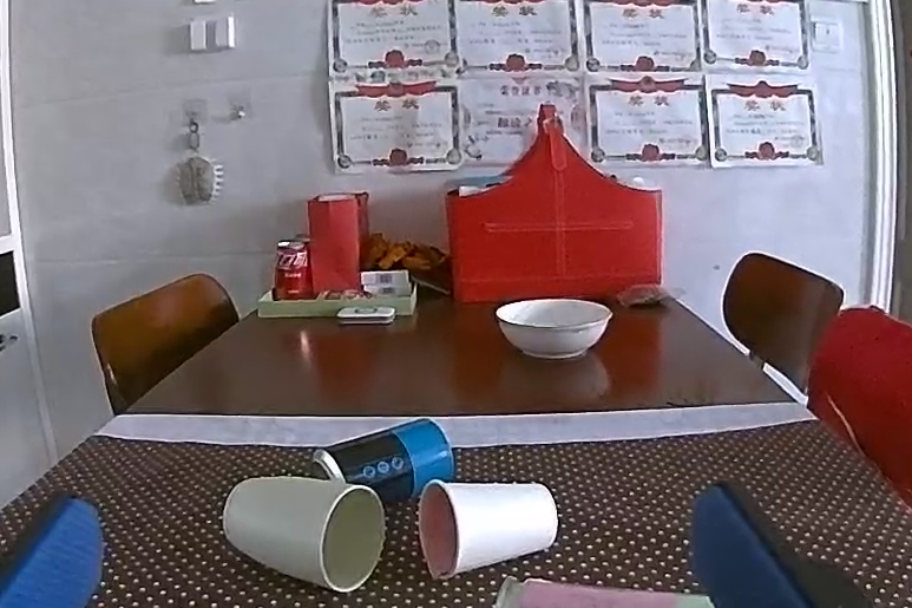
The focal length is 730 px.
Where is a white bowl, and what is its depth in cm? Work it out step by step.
Location: (584, 320)
Edge pixels: (502, 328), (607, 328)
Size in the image = 607 - 502 = 105 px
Physical size ≈ 15.2 cm
Depth = focal length × physical size / size in the image = 730 × 15.2 / 105 = 105.7 cm
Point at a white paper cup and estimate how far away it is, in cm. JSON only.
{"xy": [309, 528], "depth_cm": 48.6}
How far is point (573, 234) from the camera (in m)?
1.368
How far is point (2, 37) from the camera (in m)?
1.600
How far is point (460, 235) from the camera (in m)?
1.394
